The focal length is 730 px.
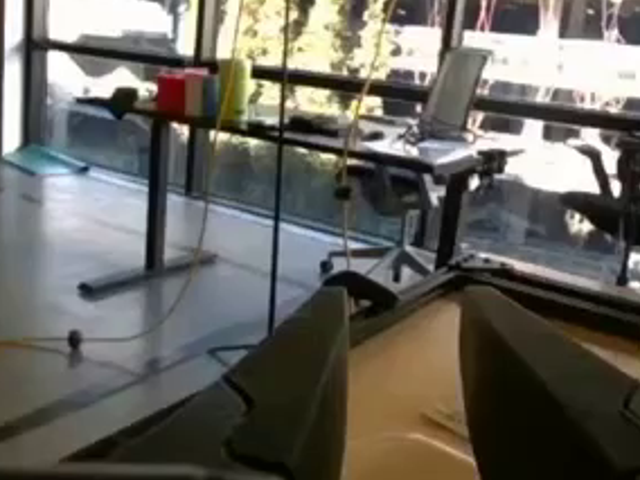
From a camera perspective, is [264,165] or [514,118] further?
[264,165]

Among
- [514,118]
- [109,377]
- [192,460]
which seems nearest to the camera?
[192,460]

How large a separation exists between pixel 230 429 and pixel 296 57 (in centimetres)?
382.1

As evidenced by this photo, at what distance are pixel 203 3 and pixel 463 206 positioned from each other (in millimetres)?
2282

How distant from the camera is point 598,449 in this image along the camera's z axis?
0.204 ft

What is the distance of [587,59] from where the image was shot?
10.109 ft

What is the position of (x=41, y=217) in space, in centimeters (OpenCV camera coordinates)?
(-139.6, -11.5, 364.6)

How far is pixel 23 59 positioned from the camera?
14.875ft

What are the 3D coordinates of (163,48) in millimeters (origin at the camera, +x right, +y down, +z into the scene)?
(-908, -1110, 4154)

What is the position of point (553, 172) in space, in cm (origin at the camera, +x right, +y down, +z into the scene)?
(102.7, -30.0, 320.4)

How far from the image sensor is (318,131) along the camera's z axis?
2.306m

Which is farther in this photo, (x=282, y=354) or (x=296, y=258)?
(x=296, y=258)

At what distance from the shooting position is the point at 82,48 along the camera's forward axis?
14.373 ft

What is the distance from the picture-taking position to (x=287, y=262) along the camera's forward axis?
10.870 ft

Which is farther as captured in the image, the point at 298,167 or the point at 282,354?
the point at 298,167

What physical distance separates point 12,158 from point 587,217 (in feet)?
11.505

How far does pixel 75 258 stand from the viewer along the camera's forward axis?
3141mm

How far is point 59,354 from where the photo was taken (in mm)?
2316

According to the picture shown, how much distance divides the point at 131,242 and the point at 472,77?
1.708 m

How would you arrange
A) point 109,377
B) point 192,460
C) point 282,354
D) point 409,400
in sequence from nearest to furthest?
1. point 192,460
2. point 282,354
3. point 409,400
4. point 109,377

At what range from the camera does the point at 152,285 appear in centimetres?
295.6

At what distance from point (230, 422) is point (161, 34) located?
435.1cm

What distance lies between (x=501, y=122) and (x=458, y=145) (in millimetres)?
964
